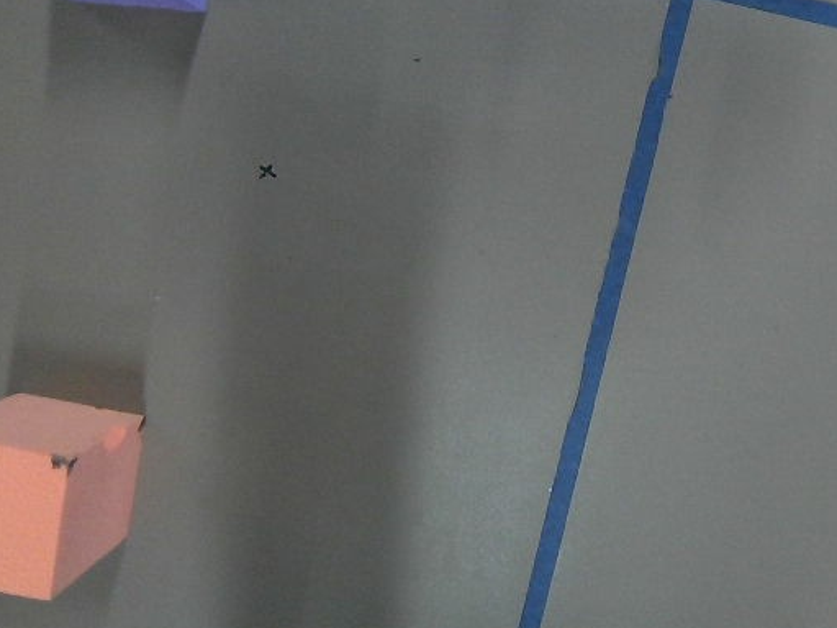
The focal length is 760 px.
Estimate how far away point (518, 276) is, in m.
0.351
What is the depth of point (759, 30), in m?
0.341
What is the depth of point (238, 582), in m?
0.363
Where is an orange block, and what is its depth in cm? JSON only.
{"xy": [48, 515], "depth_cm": 29.3}
